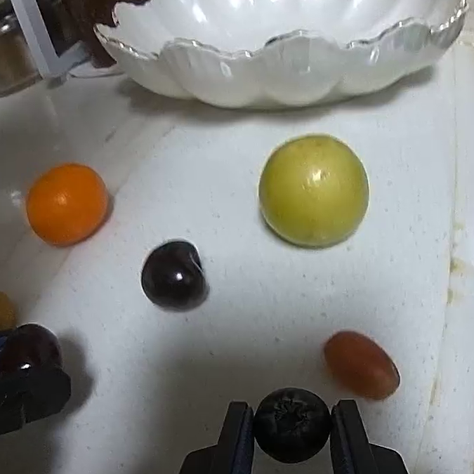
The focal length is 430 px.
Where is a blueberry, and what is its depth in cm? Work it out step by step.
Position in the image: (291, 420)
Edge pixels: (260, 403), (323, 445)
Size in pixels = √((323 − 260)² + (445 − 403)²) = 76 px
Actual size ≈ 2.2 cm
Depth = focal length × actual size ÷ size in pixels = 430 × 2.2 ÷ 76 = 12.4 cm
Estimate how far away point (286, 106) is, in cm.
25.5
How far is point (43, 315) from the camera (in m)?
0.186
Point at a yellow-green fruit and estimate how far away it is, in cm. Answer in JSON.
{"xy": [314, 182], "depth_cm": 16.5}
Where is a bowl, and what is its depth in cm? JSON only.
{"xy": [291, 53], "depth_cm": 19.3}
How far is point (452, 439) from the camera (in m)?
0.136
